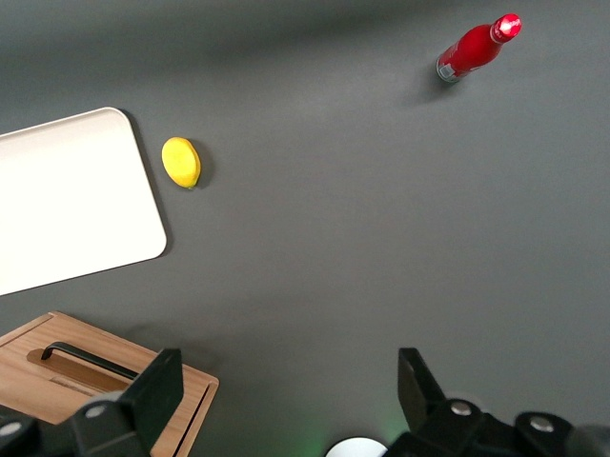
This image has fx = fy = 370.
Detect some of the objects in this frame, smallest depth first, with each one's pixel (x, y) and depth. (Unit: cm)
red bottle: [479, 46], 46.9 cm
wooden box: [50, 389], 52.7 cm
yellow lemon: [181, 162], 59.3 cm
white tray: [76, 198], 64.0 cm

